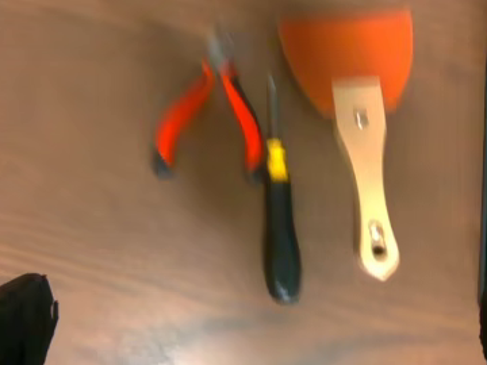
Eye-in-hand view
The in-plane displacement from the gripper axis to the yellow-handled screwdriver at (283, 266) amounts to 0.01 m to the right and 0.11 m down.
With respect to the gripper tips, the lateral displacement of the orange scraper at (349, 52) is 0.06 m to the right.
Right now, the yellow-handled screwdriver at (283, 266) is 0.18 m from the gripper tips.
